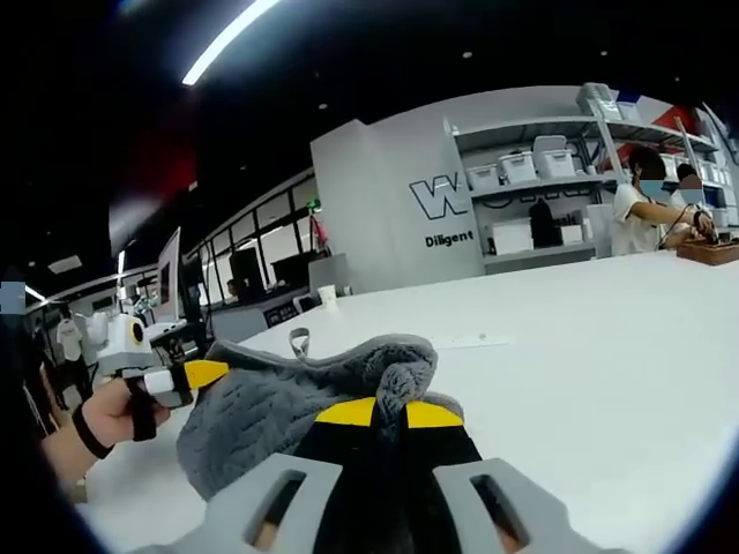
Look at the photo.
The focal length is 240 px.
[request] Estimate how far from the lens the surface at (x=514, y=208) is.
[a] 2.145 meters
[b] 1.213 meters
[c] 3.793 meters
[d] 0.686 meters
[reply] a
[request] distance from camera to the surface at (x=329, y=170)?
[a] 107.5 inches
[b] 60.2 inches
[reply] a
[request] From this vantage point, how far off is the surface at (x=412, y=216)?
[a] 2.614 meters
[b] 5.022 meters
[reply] a
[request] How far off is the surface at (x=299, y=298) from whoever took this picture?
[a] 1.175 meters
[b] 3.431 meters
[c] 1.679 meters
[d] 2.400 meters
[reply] d
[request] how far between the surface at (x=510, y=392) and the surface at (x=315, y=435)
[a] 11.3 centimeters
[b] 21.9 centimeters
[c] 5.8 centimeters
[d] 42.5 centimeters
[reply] b
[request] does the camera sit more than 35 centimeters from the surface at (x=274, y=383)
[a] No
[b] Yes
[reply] a
